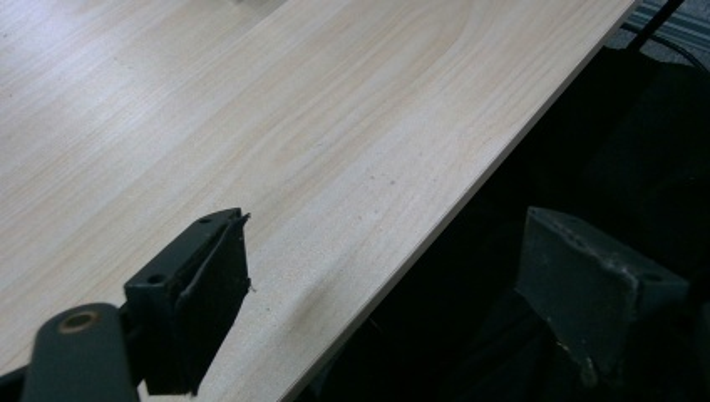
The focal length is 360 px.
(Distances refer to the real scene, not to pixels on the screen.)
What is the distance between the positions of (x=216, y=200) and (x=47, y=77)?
13.7cm

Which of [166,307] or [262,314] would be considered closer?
[166,307]

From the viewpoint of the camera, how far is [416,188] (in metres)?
0.136

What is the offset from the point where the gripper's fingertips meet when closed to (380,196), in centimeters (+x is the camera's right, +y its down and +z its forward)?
(0.0, -0.9, 2.3)

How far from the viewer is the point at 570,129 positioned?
0.748ft

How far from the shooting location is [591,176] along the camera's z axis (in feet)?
0.704

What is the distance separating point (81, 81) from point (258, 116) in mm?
108

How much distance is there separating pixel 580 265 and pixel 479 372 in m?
0.148

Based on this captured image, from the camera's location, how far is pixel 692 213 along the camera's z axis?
18.8 cm

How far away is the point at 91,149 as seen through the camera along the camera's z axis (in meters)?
0.167

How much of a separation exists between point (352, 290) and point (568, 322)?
2.58 inches

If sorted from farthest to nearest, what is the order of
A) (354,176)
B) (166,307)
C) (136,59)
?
(136,59), (354,176), (166,307)

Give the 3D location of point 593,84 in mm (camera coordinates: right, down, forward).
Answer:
(155, -76, 235)

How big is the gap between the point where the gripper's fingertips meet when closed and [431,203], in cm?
2.7

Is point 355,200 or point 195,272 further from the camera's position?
point 355,200

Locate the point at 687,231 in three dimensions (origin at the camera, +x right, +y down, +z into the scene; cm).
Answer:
(17.3, 1.6, 18.8)

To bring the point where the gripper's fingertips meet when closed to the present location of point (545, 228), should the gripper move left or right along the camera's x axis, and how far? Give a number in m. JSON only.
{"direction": "right", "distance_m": 0.034}

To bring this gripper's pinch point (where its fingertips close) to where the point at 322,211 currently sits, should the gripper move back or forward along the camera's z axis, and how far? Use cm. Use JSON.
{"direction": "forward", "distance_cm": 2.4}

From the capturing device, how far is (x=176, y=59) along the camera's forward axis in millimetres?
186

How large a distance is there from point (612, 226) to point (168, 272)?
0.233 metres

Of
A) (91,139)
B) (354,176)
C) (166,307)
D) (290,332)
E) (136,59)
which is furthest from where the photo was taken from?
(136,59)

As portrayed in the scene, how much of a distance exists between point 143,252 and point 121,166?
0.150 feet

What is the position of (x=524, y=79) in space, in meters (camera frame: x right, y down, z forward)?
(0.070, -0.051, 0.150)

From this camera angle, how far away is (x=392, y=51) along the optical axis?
0.549ft

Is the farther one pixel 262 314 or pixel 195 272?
pixel 262 314

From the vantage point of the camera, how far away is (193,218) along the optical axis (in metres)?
0.145

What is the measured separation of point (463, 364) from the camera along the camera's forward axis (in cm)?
19.7
